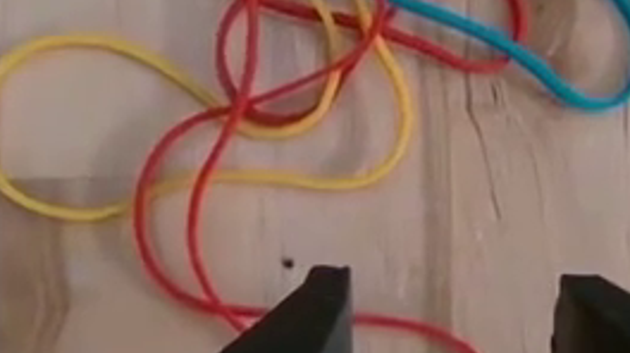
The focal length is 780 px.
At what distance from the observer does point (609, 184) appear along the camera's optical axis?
0.541ft

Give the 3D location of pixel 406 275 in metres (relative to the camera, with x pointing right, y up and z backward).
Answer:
(0.019, -0.020, -0.157)

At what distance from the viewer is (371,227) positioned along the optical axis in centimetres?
15.6

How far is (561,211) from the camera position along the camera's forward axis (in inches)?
6.40

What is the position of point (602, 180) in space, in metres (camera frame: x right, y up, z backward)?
(0.063, -0.001, -0.165)

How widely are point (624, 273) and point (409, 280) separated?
48mm

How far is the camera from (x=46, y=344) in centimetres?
14.6

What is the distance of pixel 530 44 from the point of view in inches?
6.51

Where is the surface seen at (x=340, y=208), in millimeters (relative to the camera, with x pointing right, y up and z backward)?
(5, -6, -156)

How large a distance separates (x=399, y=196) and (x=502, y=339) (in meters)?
0.037

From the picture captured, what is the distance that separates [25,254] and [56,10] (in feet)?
0.152

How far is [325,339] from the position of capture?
0.082 m

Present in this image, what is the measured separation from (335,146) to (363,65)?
0.018 meters

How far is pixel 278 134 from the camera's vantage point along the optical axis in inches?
6.08

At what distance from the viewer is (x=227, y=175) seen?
0.499 feet

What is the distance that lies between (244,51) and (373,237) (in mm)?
45

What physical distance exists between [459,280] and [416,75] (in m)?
0.044

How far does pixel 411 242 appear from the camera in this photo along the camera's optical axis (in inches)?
6.20
